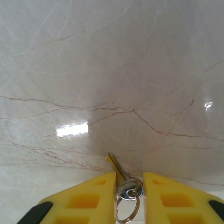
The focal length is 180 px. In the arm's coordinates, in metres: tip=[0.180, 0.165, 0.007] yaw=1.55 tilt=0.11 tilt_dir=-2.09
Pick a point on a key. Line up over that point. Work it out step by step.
Key: pixel (117, 168)
Where the gripper would land: (129, 181)
Error right in the picture ≈ -0.005 m
Error up in the picture ≈ 0.008 m
Picture right, in the arm's axes = (cos(yaw), sin(yaw)) = (cos(1.55), sin(1.55)) = (0.021, 1.000)
Picture up, in the arm's axes = (-sin(yaw), cos(yaw)) = (-1.000, 0.021)
Move = error right × picture right + error up × picture up = -0.005 × (0.021, 1.000) + 0.008 × (-1.000, 0.021) = (-0.008, -0.005) m
Goal = tip + move = (0.180, 0.165) + (-0.008, -0.005) = (0.172, 0.160) m
Distance to move = √((-0.008)² + (-0.005)²) = 0.009 m
Lined up before moving (within 0.02 m)? 0.009 < 0.02, so yes
